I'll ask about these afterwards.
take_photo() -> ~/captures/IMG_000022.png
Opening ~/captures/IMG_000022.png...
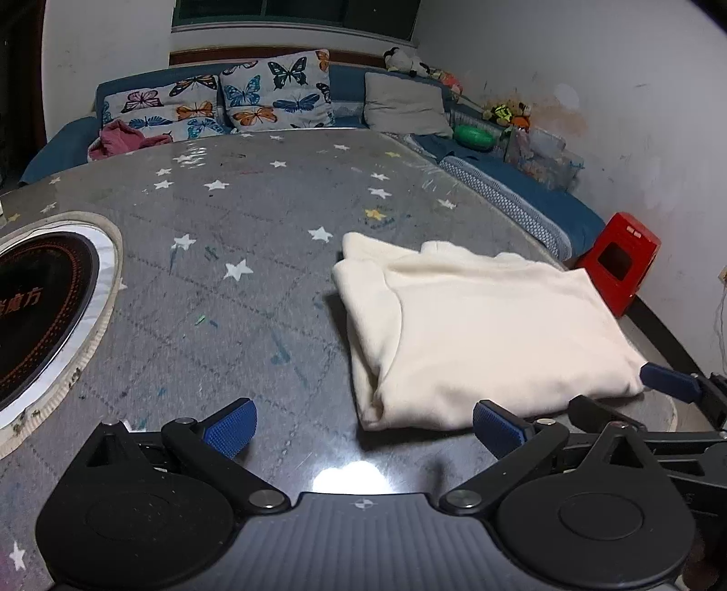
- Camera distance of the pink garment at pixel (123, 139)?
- Looking through the camera, the pink garment at pixel (123, 139) is about 98.9 centimetres away.
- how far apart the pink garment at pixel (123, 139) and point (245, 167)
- distance from the pink garment at pixel (123, 139) to point (245, 167) is roughly 118.5 centimetres
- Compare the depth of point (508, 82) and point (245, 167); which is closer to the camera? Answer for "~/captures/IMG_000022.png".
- Comparing point (508, 82) with point (245, 167), the nearer to the camera is point (245, 167).
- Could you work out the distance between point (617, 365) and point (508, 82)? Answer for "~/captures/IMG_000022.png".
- The real-world distance between point (617, 365) and point (508, 82) is approximately 241.0 centimetres.
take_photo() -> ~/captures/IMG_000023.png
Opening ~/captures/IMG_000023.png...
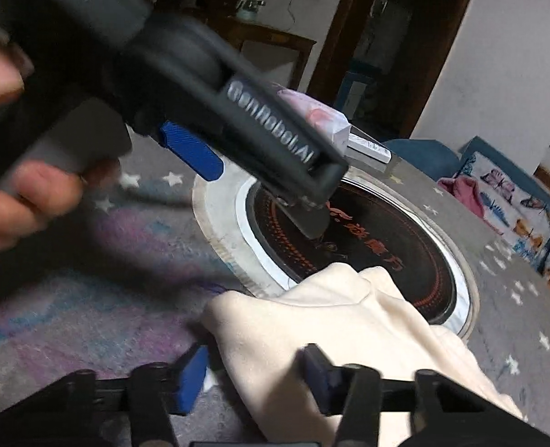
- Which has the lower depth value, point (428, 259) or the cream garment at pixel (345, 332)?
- In this photo, of point (428, 259) and the cream garment at pixel (345, 332), the one closer to the camera is the cream garment at pixel (345, 332).
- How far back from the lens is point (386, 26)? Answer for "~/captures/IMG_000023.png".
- From where the picture was taken, point (386, 26) is about 344.0 centimetres away.
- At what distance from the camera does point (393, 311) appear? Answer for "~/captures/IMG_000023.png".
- The depth of point (393, 311) is 21.8 centimetres.
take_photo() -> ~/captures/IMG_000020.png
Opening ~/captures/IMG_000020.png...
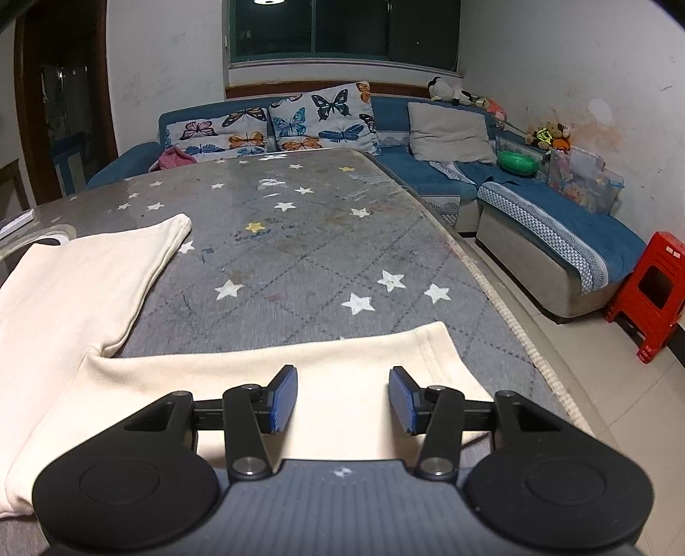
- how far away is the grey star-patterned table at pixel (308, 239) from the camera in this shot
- The picture puts the grey star-patterned table at pixel (308, 239) at a depth of 30.0 centimetres.
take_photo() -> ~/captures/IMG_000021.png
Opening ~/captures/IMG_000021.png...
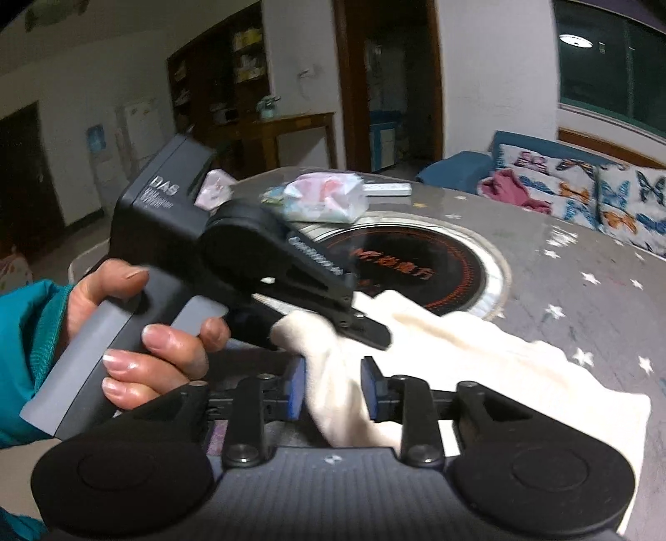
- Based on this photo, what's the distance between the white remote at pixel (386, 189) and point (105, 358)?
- The segment joining the white remote at pixel (386, 189) and point (105, 358) has a length of 56.5 centimetres.
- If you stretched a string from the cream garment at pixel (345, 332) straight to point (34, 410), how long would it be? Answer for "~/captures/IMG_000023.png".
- The cream garment at pixel (345, 332) and point (34, 410) sit about 14.6 centimetres from each other.
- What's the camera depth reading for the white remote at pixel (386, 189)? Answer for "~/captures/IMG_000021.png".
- The white remote at pixel (386, 189) is at a depth of 58.3 centimetres.
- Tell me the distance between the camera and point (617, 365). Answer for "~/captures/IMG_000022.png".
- The camera is separated from point (617, 365) by 21.7 centimetres.
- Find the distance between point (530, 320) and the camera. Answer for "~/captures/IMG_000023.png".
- Point (530, 320) appears at a camera distance of 32.4 centimetres.
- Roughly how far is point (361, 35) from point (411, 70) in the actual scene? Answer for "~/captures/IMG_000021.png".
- Measured in 3D, the distance from point (361, 35) to point (411, 70) is 159.6 centimetres.
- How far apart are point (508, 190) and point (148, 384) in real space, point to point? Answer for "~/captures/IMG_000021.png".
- The real-world distance between point (508, 190) and point (148, 384) is approximately 156.5 centimetres.
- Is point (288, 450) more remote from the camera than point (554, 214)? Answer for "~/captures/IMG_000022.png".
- no
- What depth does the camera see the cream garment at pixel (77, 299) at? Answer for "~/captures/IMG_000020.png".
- The picture puts the cream garment at pixel (77, 299) at a depth of 21.4 centimetres.
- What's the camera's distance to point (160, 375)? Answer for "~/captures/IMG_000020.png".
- Point (160, 375) sits 15.8 centimetres from the camera.
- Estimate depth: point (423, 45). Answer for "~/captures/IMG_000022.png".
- Relative to the camera, point (423, 45) sits at a depth of 220.5 centimetres.
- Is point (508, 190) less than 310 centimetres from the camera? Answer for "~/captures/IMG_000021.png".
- yes
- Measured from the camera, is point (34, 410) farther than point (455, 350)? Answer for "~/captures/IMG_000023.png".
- no
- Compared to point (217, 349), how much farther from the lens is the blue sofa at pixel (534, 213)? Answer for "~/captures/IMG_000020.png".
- Along the optical axis, the blue sofa at pixel (534, 213) is offset behind point (217, 349) by 99.6 centimetres.
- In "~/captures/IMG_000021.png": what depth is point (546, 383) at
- Point (546, 383) sits 18.5 centimetres from the camera.
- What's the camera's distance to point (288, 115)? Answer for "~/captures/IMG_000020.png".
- The depth at point (288, 115) is 158.3 centimetres.
